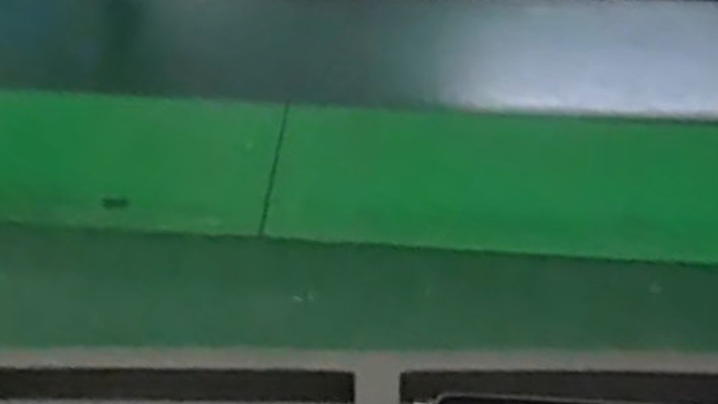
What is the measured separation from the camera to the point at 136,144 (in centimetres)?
58.7

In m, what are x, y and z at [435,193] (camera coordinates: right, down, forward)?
(0.047, -0.006, 0.562)

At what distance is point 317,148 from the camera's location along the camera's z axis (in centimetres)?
57.5

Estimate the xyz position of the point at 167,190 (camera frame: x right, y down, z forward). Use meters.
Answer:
(-0.121, -0.008, 0.568)

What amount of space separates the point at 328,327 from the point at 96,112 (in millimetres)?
232

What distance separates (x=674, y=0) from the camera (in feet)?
2.394

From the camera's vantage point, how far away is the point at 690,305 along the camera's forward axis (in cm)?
50.1

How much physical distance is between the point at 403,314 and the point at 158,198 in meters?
0.176

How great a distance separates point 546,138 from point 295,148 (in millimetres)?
158

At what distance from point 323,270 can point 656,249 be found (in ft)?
0.636

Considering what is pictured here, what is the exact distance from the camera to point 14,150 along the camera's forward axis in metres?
0.588

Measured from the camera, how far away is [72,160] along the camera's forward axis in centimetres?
58.8

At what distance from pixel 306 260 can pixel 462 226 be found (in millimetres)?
105

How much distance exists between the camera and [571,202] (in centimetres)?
55.3

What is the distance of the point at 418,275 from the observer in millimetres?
506

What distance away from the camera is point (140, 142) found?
58.8 centimetres

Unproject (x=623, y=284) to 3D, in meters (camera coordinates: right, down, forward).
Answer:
(0.143, 0.044, 0.508)
